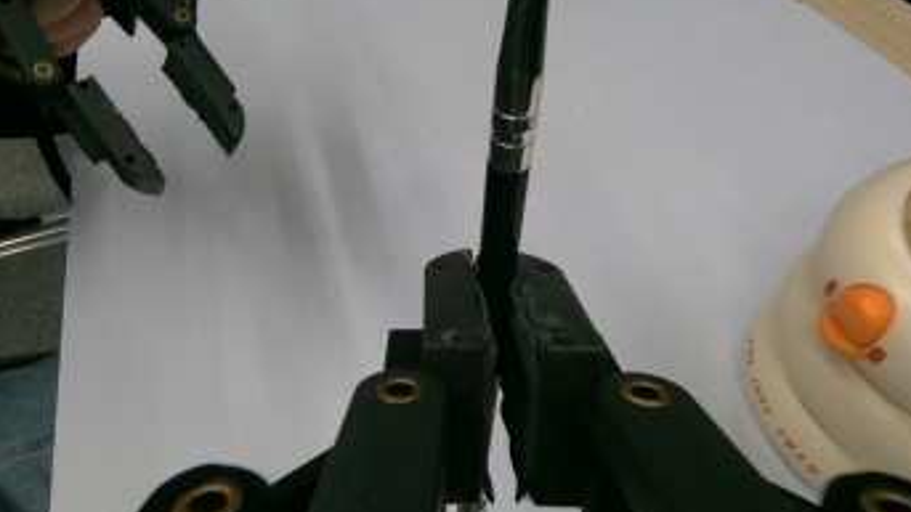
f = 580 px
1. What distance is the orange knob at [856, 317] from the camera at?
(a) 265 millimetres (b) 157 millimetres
(b)
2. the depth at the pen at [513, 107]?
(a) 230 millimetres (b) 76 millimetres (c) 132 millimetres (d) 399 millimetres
(b)
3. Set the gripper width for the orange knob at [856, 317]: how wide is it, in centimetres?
2.0 centimetres
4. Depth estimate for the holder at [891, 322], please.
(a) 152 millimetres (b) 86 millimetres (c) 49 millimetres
(a)
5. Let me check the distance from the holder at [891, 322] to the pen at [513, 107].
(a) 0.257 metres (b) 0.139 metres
(b)
